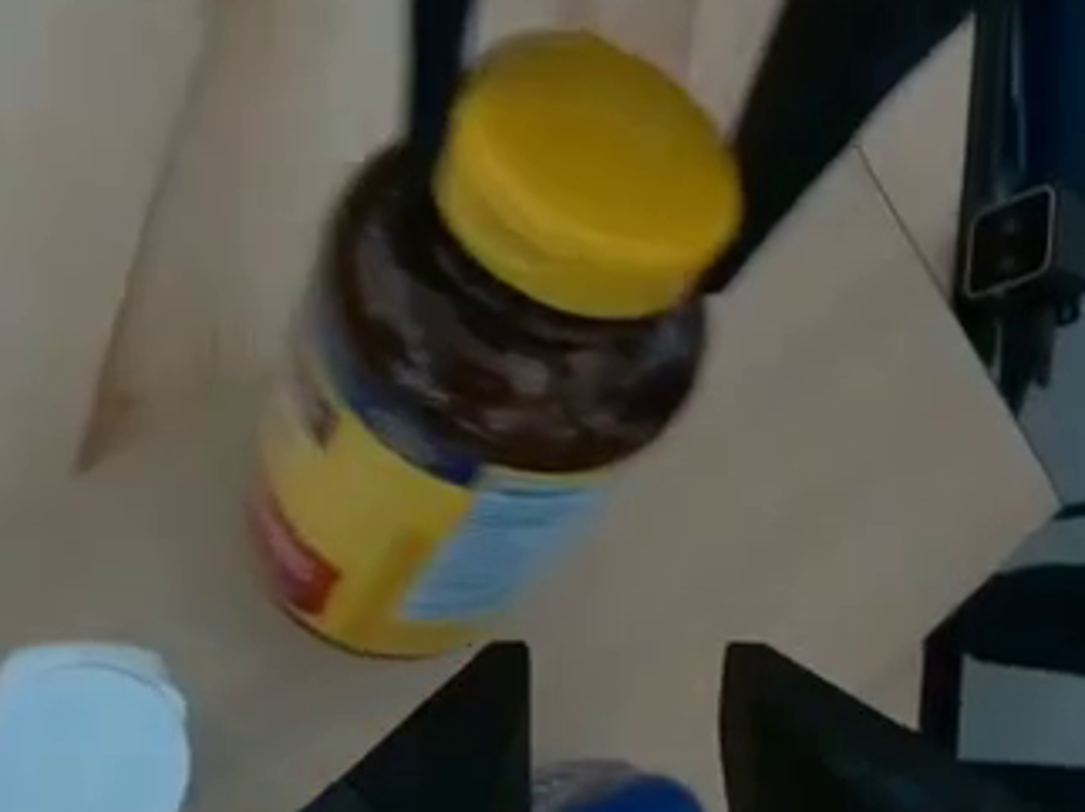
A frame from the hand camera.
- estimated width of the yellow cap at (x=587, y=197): 0.044 m
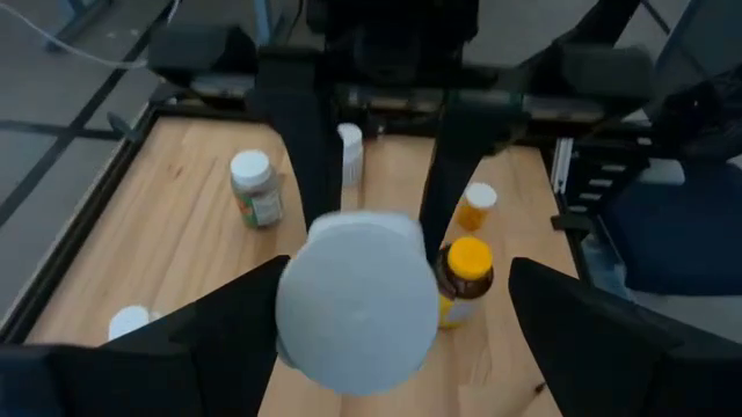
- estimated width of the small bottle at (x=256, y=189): 0.058 m
